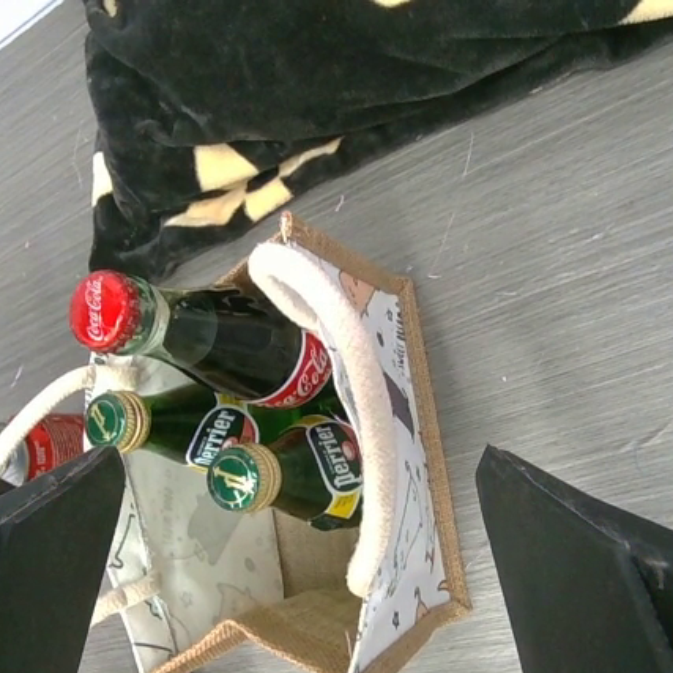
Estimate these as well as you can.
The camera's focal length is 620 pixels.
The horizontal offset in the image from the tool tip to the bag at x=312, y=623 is 5 millimetres right.
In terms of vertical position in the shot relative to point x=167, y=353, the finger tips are further down.
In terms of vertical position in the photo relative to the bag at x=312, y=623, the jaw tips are further up.
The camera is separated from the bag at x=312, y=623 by 306 millimetres.
